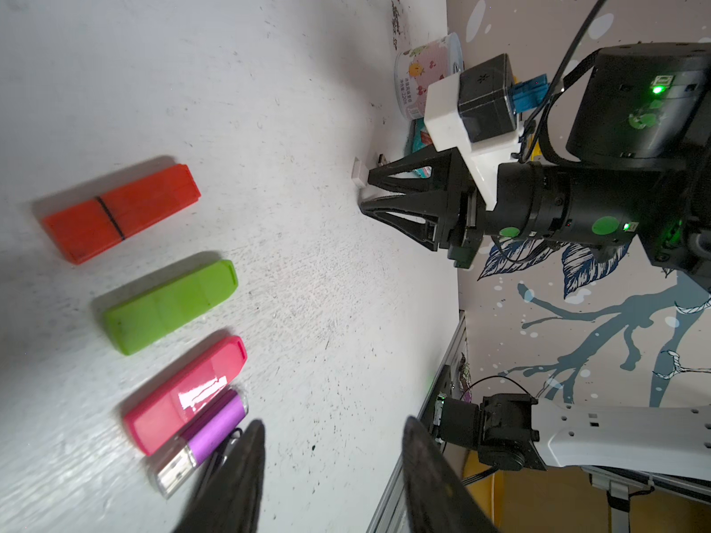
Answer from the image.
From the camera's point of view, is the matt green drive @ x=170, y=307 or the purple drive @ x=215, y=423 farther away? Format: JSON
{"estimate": "purple drive"}
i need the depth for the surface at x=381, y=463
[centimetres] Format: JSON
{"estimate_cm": 33.9}
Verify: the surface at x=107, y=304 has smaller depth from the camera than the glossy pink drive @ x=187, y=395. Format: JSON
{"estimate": true}
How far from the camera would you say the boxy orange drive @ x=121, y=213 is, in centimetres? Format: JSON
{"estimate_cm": 10.4}
